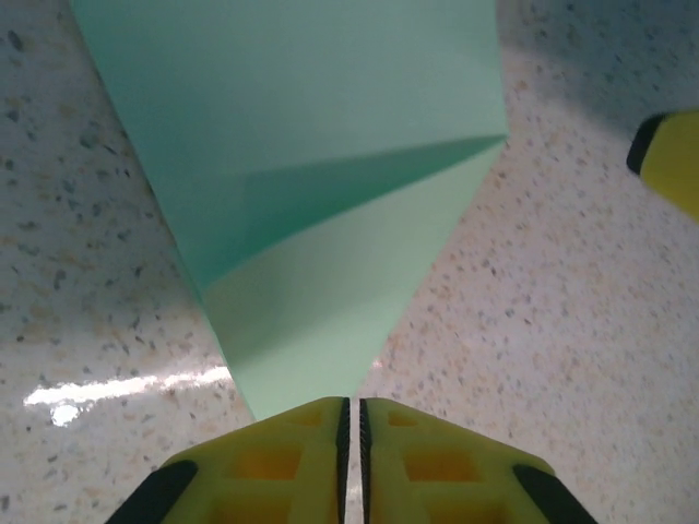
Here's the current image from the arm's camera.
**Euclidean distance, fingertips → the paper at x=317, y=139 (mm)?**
About 73 mm

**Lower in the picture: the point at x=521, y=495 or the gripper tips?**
The point at x=521, y=495

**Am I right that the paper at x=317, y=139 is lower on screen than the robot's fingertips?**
No

